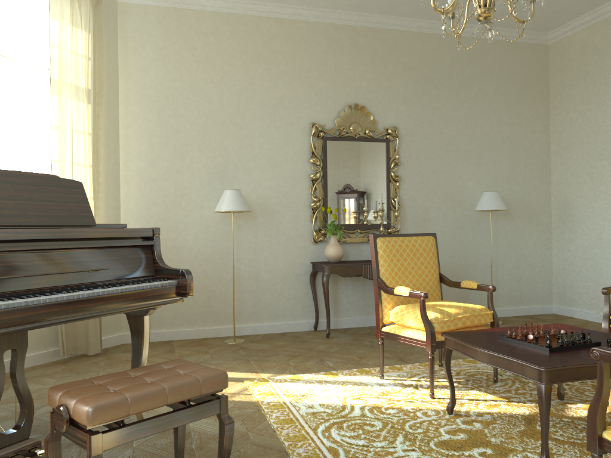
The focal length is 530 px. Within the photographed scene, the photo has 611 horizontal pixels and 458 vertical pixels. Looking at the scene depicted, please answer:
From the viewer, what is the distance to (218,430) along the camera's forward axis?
9.80ft

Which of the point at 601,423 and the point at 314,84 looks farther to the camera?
the point at 314,84

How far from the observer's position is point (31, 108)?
490 cm

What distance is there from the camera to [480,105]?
21.6 feet

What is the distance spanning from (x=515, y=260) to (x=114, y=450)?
5458 millimetres

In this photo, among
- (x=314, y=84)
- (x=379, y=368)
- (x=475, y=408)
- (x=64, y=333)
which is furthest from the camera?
(x=314, y=84)

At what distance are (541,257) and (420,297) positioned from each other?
13.2 ft

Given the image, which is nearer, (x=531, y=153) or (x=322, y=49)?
(x=322, y=49)

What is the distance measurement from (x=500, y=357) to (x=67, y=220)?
229 cm

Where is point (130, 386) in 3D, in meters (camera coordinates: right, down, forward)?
(-0.64, 0.58, 1.95)

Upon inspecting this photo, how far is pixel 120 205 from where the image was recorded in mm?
5399

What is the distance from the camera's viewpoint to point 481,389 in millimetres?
3667

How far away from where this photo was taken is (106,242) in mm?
2884

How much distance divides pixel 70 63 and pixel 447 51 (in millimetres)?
4261

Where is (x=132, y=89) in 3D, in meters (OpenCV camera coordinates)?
(-1.78, -1.44, 5.44)

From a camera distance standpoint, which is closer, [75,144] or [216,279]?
[75,144]

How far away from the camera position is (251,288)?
5.77 meters

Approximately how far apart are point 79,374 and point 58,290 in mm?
2027

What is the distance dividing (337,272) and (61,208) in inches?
128

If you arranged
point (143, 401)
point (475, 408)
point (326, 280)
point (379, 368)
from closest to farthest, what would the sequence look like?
point (143, 401) < point (475, 408) < point (379, 368) < point (326, 280)

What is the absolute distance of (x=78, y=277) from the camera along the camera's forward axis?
2.66 metres

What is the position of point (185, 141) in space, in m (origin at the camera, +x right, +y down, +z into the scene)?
(-1.27, -0.93, 5.58)

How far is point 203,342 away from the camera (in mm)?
5379
